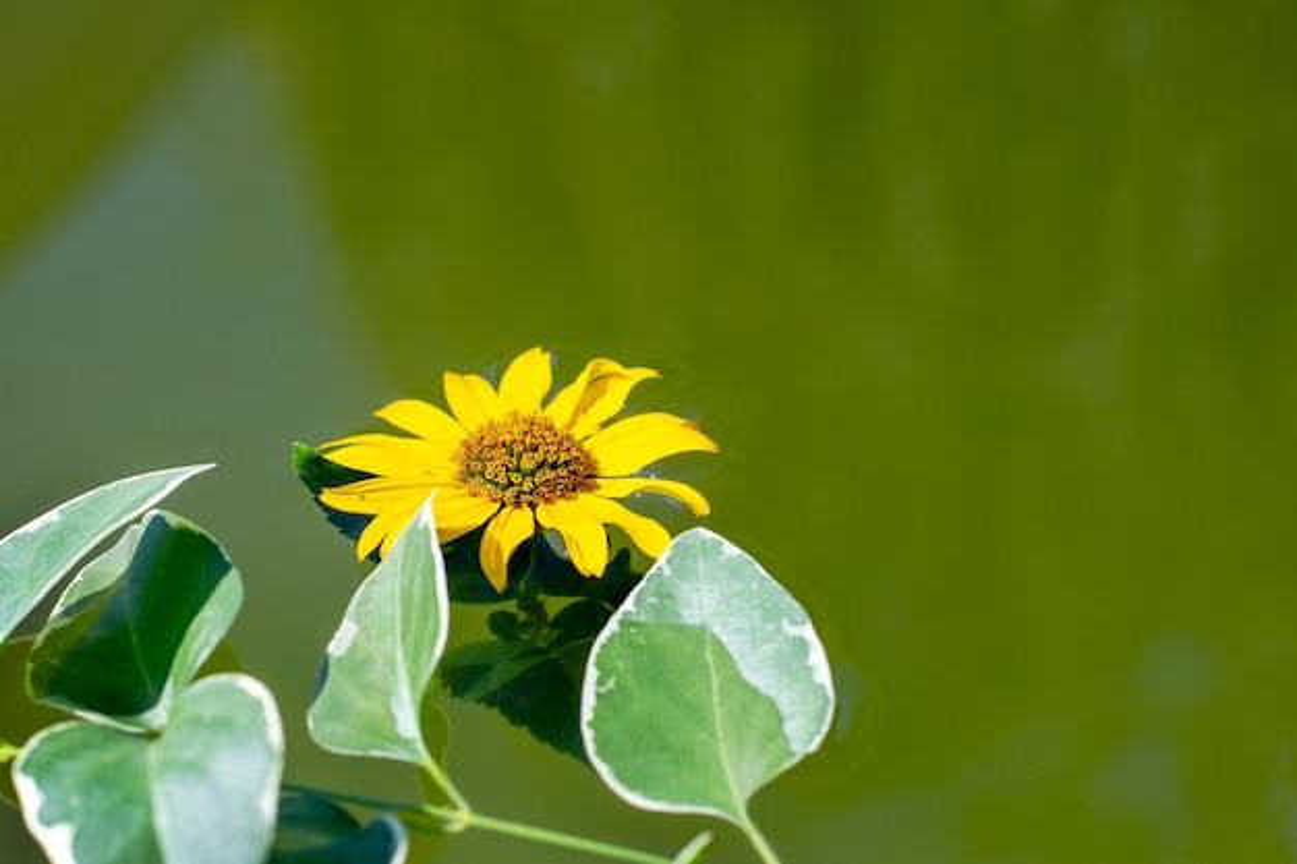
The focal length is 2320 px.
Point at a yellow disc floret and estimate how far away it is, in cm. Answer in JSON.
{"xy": [525, 461], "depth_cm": 37.8}
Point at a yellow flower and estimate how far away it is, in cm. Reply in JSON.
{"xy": [519, 465], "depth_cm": 37.8}
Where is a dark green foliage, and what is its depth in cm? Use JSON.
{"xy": [129, 624], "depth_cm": 33.8}
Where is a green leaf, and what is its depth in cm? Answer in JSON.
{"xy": [705, 684], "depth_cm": 33.3}
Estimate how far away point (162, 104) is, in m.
0.482
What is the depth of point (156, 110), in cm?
48.0
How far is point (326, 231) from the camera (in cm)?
45.7
